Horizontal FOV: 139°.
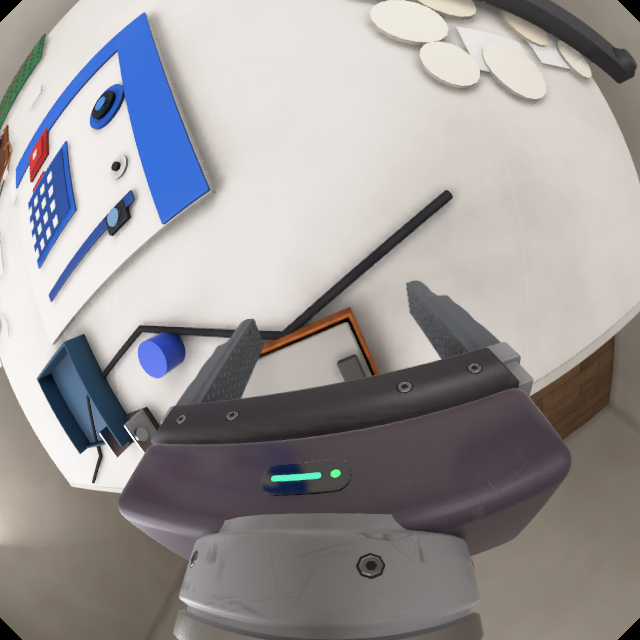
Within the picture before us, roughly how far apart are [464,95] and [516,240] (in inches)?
6.50

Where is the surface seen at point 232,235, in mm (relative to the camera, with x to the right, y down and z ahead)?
(-86, -83, 239)

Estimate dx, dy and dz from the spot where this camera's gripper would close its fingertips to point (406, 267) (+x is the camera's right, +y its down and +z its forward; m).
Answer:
(0.071, -0.045, 0.044)

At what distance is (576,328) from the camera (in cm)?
21.8

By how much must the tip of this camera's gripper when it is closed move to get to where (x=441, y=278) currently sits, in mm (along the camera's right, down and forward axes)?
(106, -36, 42)

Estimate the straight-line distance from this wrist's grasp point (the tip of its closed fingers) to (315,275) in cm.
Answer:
6.8

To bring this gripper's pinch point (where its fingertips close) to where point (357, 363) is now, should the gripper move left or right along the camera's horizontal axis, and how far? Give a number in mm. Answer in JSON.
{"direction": "right", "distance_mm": 22}

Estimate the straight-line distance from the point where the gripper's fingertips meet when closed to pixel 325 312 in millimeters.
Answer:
63

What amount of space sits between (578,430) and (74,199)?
2.34m

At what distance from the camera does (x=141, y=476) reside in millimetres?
52

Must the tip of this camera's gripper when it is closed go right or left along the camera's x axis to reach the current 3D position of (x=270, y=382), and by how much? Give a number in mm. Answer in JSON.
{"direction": "left", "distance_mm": 54}

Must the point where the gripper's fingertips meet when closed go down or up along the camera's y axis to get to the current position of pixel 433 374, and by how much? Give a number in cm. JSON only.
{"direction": "down", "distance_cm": 1.8}

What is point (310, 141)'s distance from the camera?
0.685ft

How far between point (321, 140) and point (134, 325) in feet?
1.00

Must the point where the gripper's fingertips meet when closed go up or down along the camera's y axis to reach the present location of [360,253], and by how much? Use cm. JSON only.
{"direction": "up", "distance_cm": 5.7}

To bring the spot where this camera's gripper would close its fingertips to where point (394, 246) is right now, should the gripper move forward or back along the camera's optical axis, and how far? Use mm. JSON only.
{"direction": "forward", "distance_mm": 35}

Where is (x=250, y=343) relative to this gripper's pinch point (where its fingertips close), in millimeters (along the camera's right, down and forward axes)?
(-55, 19, -15)

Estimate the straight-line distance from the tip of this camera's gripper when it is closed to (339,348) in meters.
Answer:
0.04

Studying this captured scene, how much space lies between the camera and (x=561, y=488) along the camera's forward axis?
0.79 m

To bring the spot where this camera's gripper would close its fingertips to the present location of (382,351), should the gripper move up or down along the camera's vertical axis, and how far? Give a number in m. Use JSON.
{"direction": "down", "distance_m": 0.034}
